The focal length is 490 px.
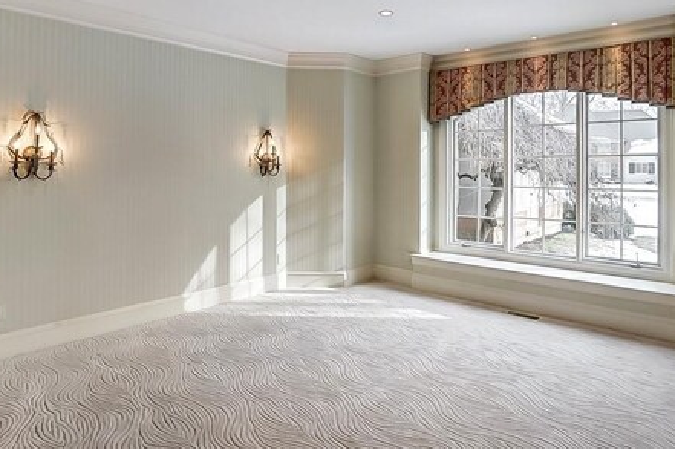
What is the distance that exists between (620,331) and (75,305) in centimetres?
454

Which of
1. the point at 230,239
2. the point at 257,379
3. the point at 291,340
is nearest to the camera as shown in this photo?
the point at 257,379

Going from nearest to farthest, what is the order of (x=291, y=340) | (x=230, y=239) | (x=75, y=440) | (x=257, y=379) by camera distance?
(x=75, y=440), (x=257, y=379), (x=291, y=340), (x=230, y=239)

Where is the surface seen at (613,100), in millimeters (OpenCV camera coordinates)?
(2647, -1193, 4589)

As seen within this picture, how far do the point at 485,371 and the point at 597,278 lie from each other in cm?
180

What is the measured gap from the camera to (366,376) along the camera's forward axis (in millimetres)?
3396

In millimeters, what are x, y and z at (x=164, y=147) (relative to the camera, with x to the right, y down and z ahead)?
(-1598, -715, 4551)

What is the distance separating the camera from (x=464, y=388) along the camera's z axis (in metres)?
3.19

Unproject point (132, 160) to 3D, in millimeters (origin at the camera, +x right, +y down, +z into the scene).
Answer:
(-1806, -574, 4351)

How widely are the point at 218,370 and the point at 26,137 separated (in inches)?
87.9

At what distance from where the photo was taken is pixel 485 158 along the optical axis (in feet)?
18.3

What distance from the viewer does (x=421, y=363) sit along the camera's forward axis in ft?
11.8

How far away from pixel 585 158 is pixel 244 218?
354cm

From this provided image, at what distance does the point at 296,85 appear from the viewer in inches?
219

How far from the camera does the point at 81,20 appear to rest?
3.90 m

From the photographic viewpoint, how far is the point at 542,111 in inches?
200

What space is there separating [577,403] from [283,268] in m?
3.47

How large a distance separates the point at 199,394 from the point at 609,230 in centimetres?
392

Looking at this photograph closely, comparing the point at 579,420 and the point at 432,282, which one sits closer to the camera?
the point at 579,420

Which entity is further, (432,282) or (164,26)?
(432,282)

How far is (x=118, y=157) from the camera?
425 centimetres

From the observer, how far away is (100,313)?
13.9 feet

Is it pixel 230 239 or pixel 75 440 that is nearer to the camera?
pixel 75 440
